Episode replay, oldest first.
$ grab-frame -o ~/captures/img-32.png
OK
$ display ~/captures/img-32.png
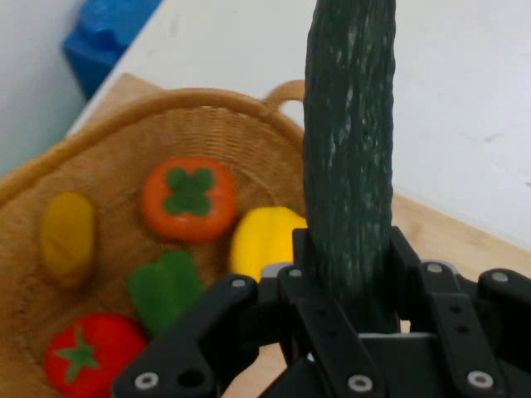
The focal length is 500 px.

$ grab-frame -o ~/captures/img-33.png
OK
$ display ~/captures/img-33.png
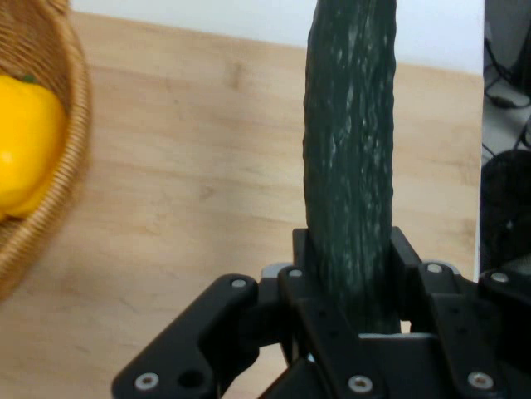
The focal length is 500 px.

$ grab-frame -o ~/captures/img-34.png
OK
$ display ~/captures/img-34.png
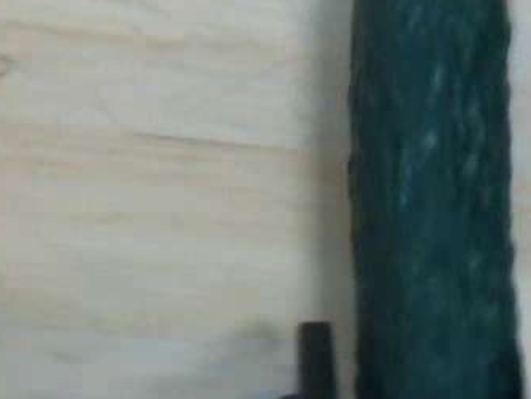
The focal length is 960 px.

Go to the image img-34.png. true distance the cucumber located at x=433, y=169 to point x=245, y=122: 0.057 m
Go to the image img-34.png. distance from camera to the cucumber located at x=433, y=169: 0.194 m
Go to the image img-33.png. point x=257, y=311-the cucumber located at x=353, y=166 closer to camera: point x=257, y=311
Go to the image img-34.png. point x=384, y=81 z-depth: 0.201 m
